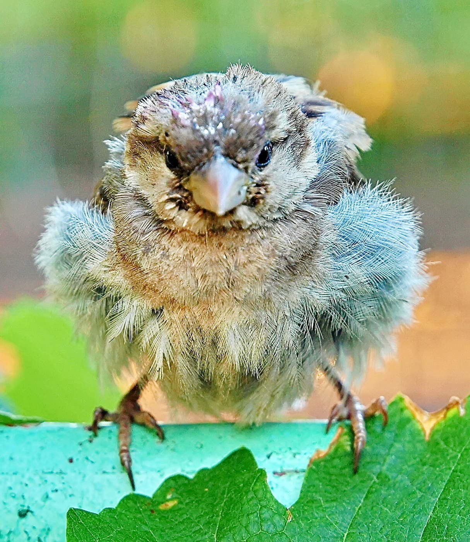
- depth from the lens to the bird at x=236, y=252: 22.1 centimetres
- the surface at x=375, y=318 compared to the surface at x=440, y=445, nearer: The surface at x=440, y=445
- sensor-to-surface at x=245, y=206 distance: 21.6 centimetres
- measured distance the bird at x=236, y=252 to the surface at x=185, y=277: 1.3 centimetres
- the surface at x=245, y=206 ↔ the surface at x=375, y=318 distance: 4.4 centimetres
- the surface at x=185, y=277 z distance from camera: 22.2 centimetres
